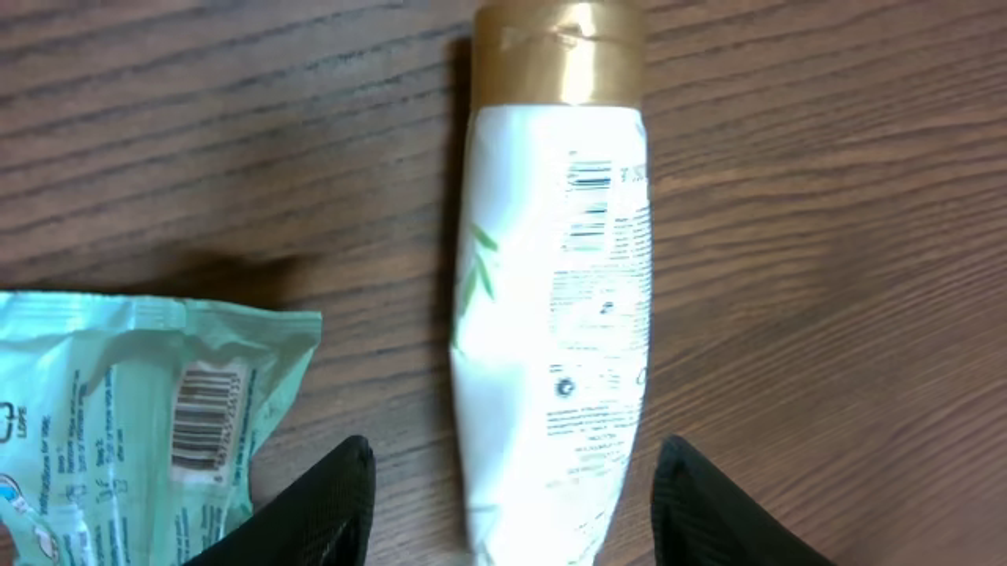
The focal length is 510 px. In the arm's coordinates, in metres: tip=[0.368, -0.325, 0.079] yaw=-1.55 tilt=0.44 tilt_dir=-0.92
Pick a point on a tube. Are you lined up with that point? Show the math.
Tube: pixel (549, 283)
Spot straight below the gripper: (412, 336)
Error right in the image ≈ 0.032 m
Error up in the image ≈ 0.024 m
Image right, in the arm's axes = (cos(yaw), sin(yaw)) = (cos(-1.55), sin(-1.55)) = (0.021, -1.000)
Image up, in the arm's axes = (-sin(yaw), cos(yaw)) = (1.000, 0.021)
Move = error right × image right + error up × image up = 0.032 × (0.021, -1.000) + 0.024 × (1.000, 0.021) = (0.025, -0.031) m
New position = tip + move = (0.368, -0.325) + (0.025, -0.031) = (0.393, -0.356) m
Length of the move = √(0.025² + (-0.031)²) = 0.040 m
Lined up (within 0.02 m)? 0.040 ≥ 0.02, so no
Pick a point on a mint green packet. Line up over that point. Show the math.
Mint green packet: pixel (142, 411)
Spot straight below the gripper: (412, 336)
Error right in the image ≈ -0.072 m
Error up in the image ≈ -0.004 m
Image right, in the arm's axes = (cos(yaw), sin(yaw)) = (cos(-1.55), sin(-1.55)) = (0.021, -1.000)
Image up, in the arm's axes = (-sin(yaw), cos(yaw)) = (1.000, 0.021)
Move = error right × image right + error up × image up = -0.072 × (0.021, -1.000) + (-0.004) × (1.000, 0.021) = (-0.006, 0.072) m
New position = tip + move = (0.368, -0.325) + (-0.006, 0.072) = (0.362, -0.253) m
Length of the move = √((-0.006)² + 0.072²) = 0.072 m
Already lined up (within 0.02 m)? 0.072 ≥ 0.02, so no
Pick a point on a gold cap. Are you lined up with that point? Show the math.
Gold cap: pixel (560, 46)
Spot straight below the gripper: (412, 336)
Error right in the image ≈ 0.030 m
Error up in the image ≈ 0.085 m
Image right, in the arm's axes = (cos(yaw), sin(yaw)) = (cos(-1.55), sin(-1.55)) = (0.021, -1.000)
Image up, in the arm's axes = (-sin(yaw), cos(yaw)) = (1.000, 0.021)
Move = error right × image right + error up × image up = 0.030 × (0.021, -1.000) + 0.085 × (1.000, 0.021) = (0.086, -0.028) m
New position = tip + move = (0.368, -0.325) + (0.086, -0.028) = (0.454, -0.353) m
Length of the move = √(0.086² + (-0.028)²) = 0.090 m
Lined up (within 0.02 m)? 0.090 ≥ 0.02, so no
